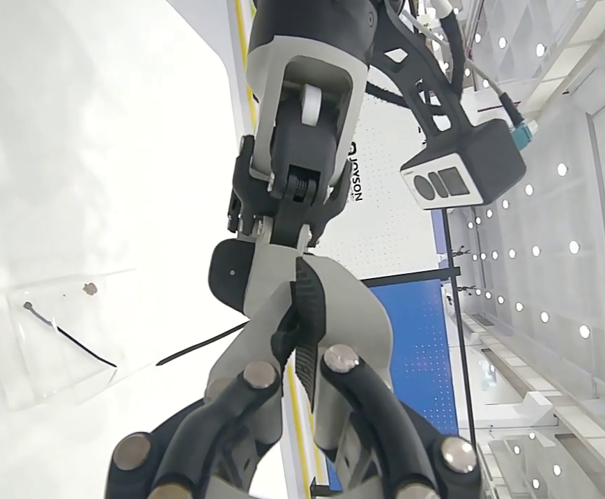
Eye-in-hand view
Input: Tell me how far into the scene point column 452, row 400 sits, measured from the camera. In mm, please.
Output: ~1971 mm
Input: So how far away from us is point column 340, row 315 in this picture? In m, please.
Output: ~0.095 m
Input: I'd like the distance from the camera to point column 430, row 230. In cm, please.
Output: ~187.9 cm
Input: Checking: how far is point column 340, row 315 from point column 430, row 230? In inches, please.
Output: ~75.5 in
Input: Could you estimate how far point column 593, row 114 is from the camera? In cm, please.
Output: ~379.7 cm
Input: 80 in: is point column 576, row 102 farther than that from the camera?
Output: yes
